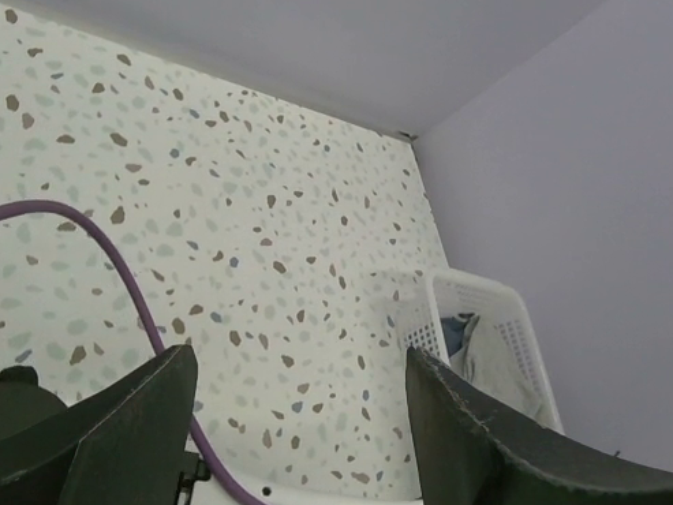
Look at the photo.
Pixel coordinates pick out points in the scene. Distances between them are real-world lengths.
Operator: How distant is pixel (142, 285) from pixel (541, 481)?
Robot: approx. 554 mm
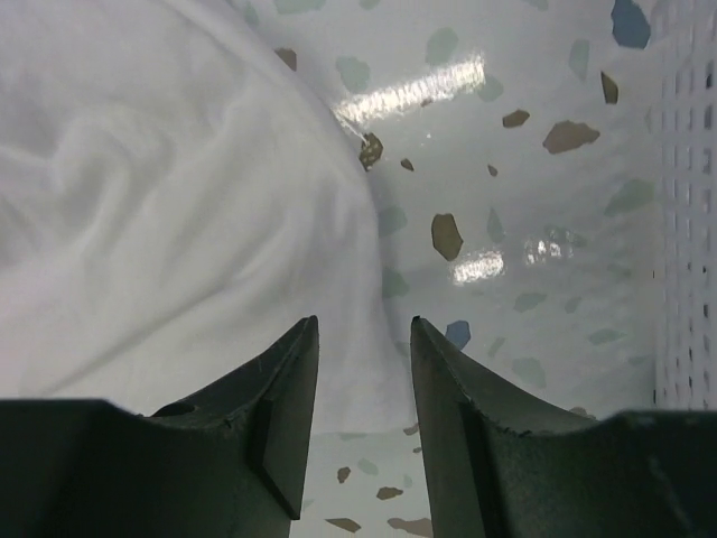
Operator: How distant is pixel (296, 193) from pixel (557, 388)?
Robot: approx. 147 mm
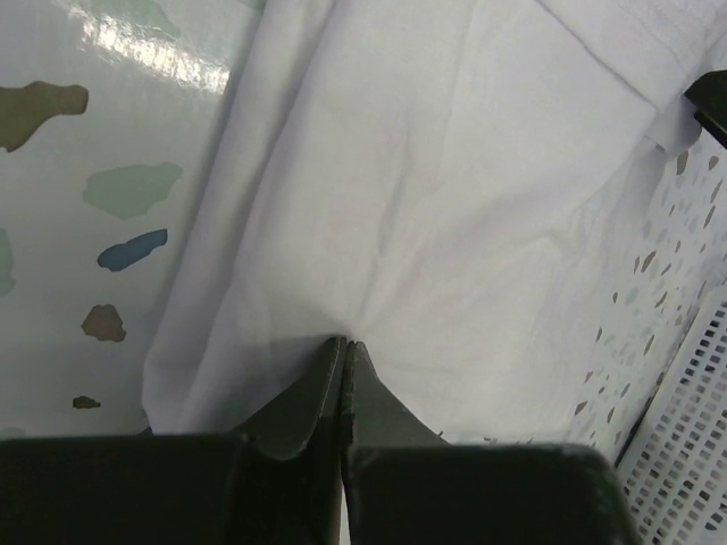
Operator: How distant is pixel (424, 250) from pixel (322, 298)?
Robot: approx. 43 mm
